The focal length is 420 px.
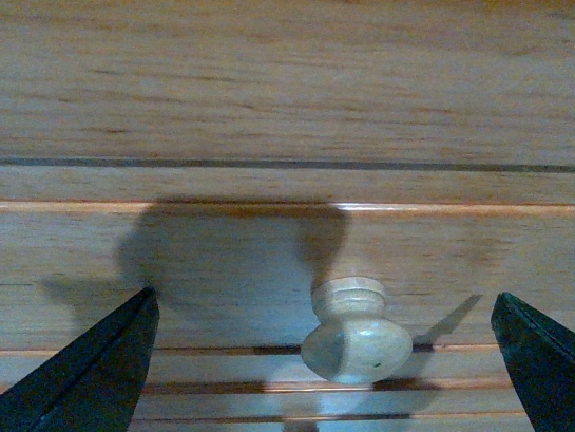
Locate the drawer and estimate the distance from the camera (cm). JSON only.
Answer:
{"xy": [540, 245], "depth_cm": 9.3}

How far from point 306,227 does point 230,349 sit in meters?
0.063

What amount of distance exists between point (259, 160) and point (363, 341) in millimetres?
46

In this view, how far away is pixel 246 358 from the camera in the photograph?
136 millimetres

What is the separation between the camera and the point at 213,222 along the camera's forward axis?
0.081m

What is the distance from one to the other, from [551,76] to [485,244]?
4.0 cm

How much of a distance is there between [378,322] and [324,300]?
13mm

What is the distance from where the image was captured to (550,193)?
0.080 meters

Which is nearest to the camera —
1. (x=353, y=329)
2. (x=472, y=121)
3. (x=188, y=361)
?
(x=472, y=121)

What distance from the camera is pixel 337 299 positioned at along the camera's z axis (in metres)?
0.095

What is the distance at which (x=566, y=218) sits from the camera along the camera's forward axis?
3.39 inches

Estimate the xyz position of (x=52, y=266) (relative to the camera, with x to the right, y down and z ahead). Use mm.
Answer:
(-51, 11, 91)

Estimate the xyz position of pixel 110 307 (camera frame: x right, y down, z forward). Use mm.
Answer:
(-44, 23, 104)

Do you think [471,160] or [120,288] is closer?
[471,160]

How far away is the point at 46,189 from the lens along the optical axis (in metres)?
0.074

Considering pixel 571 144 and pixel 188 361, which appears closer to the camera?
pixel 571 144

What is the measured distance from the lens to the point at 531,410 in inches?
3.50

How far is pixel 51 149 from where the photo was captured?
0.220 feet
